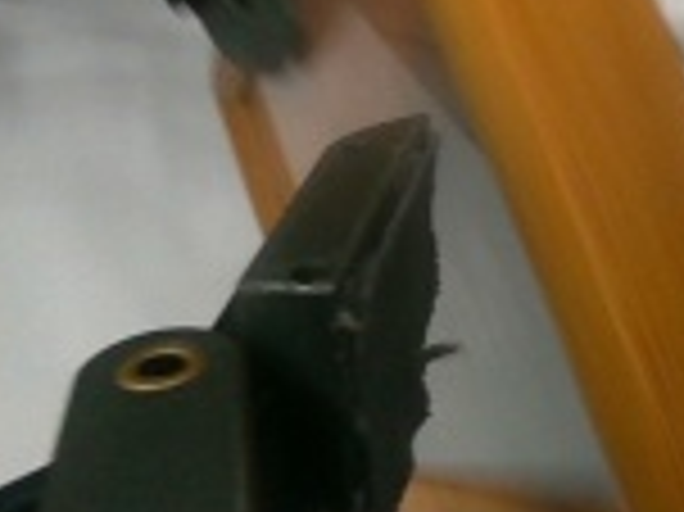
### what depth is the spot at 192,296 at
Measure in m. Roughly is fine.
0.30 m.

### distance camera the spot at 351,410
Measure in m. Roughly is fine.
0.07 m.

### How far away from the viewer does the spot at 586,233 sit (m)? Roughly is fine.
0.11 m.

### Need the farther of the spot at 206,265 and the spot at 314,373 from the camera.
The spot at 206,265.

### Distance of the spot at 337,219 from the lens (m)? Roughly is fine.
0.08 m.

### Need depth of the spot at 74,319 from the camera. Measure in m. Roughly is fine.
0.30 m.

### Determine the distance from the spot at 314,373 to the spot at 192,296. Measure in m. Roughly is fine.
0.23 m.

